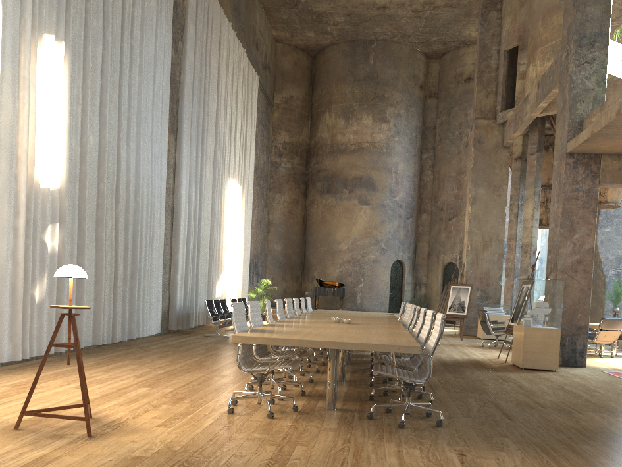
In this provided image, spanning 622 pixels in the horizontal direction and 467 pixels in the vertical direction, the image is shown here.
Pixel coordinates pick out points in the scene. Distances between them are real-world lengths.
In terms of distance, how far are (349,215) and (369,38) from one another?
7.22 metres

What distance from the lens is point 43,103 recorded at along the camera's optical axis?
8.06 m

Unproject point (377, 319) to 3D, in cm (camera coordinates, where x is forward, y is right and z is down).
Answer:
(890, 103, 133)

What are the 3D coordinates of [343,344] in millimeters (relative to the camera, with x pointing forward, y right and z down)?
(4748, 269, 923)

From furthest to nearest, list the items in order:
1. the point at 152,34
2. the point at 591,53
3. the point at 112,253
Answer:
the point at 152,34
the point at 591,53
the point at 112,253

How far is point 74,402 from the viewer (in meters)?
5.33

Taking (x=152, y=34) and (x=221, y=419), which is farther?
(x=152, y=34)

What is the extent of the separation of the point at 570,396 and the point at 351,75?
66.1 feet

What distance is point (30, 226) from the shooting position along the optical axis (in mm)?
7581

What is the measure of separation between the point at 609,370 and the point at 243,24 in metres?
15.4

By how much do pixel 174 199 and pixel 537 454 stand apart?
10.8 metres

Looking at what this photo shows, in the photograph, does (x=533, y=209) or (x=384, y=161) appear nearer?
(x=533, y=209)

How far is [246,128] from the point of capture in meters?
19.9

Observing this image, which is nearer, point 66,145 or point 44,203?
point 44,203

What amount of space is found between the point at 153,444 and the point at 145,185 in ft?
26.6

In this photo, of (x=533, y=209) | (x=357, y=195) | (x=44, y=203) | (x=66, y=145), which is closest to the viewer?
(x=44, y=203)

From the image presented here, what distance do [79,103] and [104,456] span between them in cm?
659

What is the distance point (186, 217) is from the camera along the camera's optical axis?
13803 mm

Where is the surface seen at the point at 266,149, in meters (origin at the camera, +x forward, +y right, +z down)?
(24.33, -1.83, -3.36)

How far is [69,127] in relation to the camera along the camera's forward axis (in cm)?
861

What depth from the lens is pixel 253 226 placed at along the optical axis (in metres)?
22.2

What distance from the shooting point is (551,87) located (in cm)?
1315

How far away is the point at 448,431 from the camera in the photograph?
4876 mm
